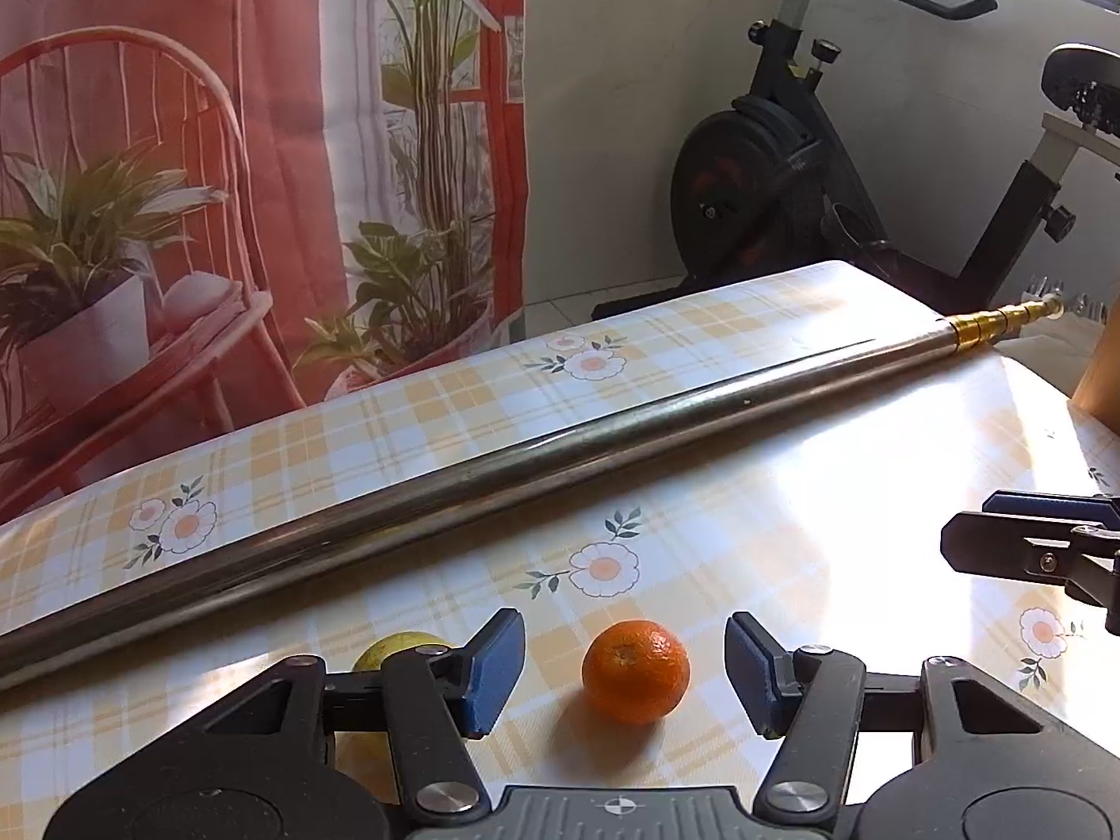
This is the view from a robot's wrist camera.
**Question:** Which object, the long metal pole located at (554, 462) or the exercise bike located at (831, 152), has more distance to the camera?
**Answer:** the exercise bike

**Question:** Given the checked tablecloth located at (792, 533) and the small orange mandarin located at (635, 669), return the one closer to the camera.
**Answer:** the small orange mandarin

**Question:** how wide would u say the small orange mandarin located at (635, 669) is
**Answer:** ~3.7 cm

